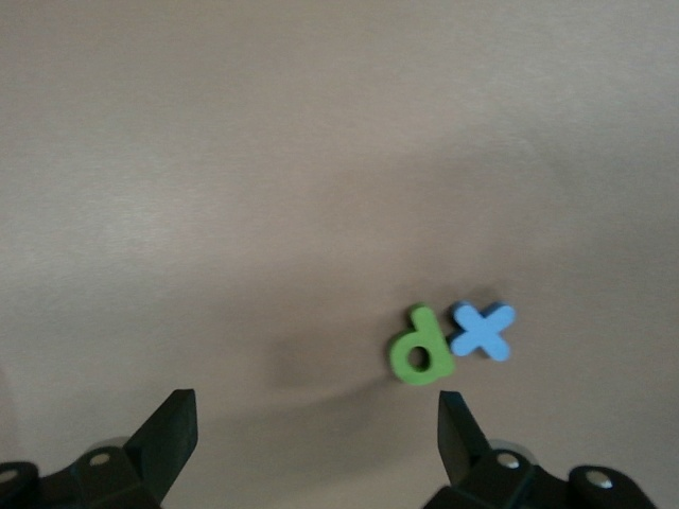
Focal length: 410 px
Input: Relative to the gripper, how far over to the left or right is the small blue cross-shaped letter at pixel (482, 328) (centimetres)? Number only. Use signs: + is right.
Output: 6.8
Input: Given the gripper's current pointing direction, how far ahead of the fingertips is the small blue cross-shaped letter at pixel (482, 328) (centimetres)? Number only.
Output: 0.9
